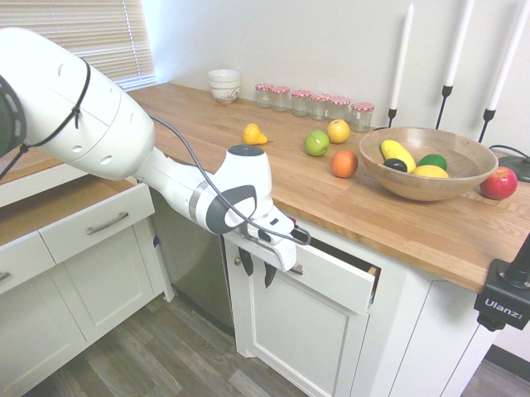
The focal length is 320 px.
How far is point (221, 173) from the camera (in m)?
0.55
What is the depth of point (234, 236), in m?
0.73
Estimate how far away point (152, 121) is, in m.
0.39
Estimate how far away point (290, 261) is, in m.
0.65
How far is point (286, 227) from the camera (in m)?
0.63
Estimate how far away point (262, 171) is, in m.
0.58
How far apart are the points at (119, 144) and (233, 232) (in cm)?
41.4
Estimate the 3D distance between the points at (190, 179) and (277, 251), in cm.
21.5
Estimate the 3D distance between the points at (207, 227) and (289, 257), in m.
0.19
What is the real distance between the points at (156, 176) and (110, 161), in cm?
18.8
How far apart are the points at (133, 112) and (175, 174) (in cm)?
22.6
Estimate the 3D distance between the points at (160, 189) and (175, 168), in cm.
4.8
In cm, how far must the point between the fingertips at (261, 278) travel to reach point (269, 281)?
3.9
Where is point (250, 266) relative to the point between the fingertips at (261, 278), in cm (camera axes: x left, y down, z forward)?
2.6, -2.9, -0.6
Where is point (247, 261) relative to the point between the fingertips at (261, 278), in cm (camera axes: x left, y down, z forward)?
3.4, -4.3, -1.2
